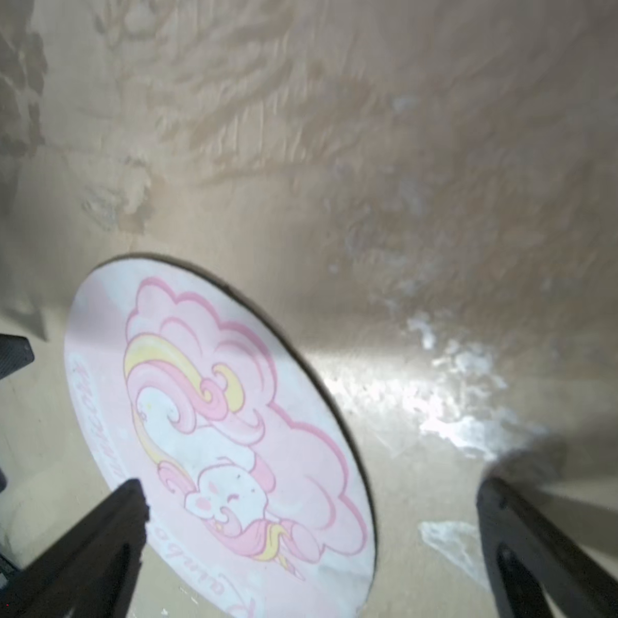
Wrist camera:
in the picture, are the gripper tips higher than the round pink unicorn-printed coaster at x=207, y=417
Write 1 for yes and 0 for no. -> 0.
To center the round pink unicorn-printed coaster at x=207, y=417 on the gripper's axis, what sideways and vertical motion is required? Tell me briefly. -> You'd move 4.7 centimeters left and 2.1 centimeters down.
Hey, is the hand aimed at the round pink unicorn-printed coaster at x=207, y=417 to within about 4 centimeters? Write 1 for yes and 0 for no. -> 0
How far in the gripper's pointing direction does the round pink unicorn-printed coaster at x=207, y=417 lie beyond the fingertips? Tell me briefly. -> Looks like 5.3 centimeters.
